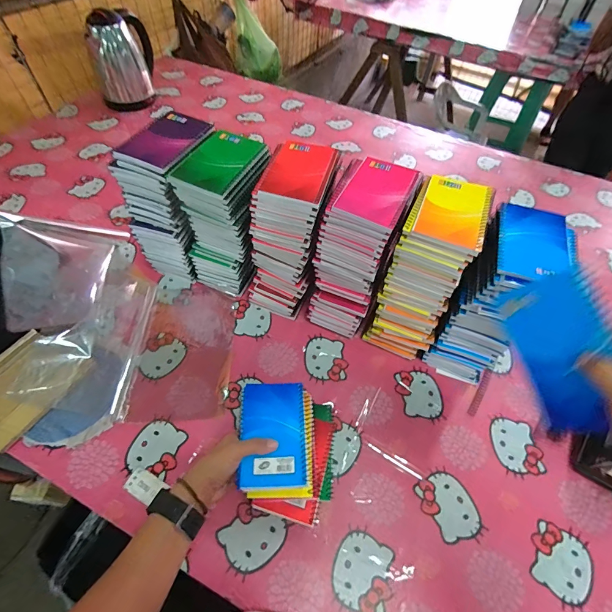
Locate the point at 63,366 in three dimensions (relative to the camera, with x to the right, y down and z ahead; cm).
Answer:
(-35.5, 8.9, 50.3)

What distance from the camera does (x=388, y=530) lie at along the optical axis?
1.484ft

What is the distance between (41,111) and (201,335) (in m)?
1.011

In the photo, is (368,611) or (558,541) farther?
(558,541)

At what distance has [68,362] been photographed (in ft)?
1.665

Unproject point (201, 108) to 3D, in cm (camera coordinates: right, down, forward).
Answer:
(-32.3, -61.2, 106.2)

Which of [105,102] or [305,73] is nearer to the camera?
[105,102]

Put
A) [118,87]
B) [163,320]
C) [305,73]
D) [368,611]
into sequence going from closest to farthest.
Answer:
[368,611]
[163,320]
[118,87]
[305,73]

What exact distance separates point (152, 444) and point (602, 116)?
6.329 ft

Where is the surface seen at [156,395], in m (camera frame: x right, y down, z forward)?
(-0.233, 0.140, 0.536)

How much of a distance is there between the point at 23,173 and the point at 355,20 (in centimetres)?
178.5

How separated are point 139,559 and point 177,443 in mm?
164

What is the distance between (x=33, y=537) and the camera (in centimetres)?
83.3

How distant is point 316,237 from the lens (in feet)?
1.573

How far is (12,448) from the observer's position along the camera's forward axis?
1.588ft

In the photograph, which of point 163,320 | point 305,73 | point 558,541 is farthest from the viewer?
point 305,73

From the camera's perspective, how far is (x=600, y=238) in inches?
32.18

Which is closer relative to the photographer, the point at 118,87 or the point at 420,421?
the point at 420,421

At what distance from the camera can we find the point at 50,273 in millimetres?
543

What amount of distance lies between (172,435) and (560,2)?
2.706m

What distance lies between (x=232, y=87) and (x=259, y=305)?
913 millimetres

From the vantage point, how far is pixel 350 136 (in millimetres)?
1031

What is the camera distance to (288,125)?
105.0 centimetres
